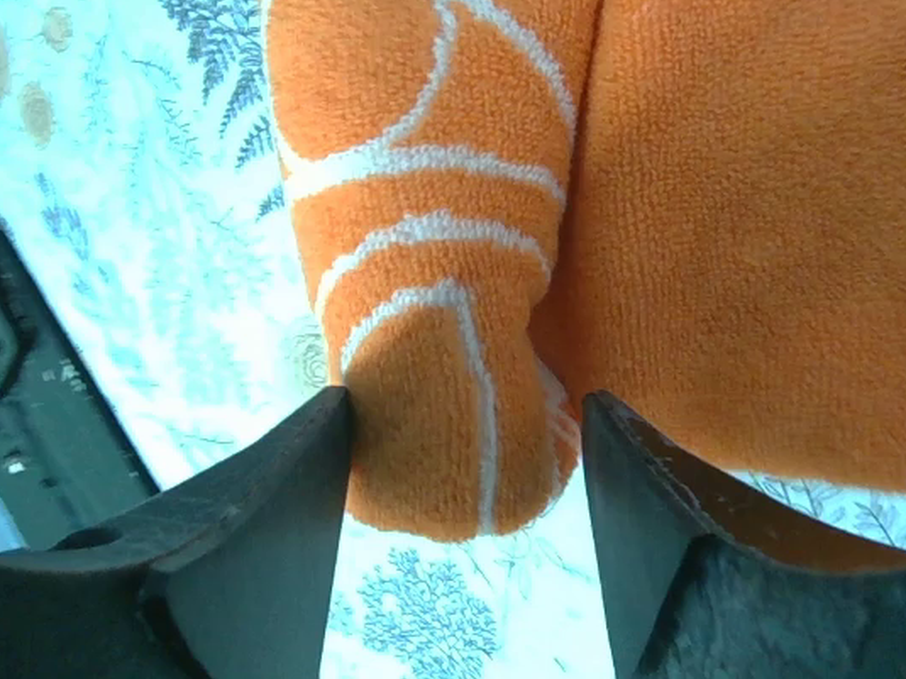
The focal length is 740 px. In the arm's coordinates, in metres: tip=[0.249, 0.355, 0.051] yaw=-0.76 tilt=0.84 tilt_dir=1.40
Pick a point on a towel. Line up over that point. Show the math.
Towel: pixel (730, 154)
Going straight down, the gripper lands at: (466, 400)
Error right in the image ≈ 0.044 m
Error up in the image ≈ 0.048 m
Image right, in the arm's axes = (cos(yaw), sin(yaw)) = (cos(-0.76), sin(-0.76)) = (0.725, -0.689)
Image up, in the arm's axes = (-sin(yaw), cos(yaw)) = (0.689, 0.725)
Move = error right × image right + error up × image up = 0.044 × (0.725, -0.689) + 0.048 × (0.689, 0.725) = (0.065, 0.004) m
Goal = tip + move = (0.249, 0.355) + (0.065, 0.004) = (0.314, 0.359) m
Length of the move = √(0.065² + 0.004²) = 0.065 m
Lined up to begin with (within 0.02 m)? 0.065 ≥ 0.02, so no
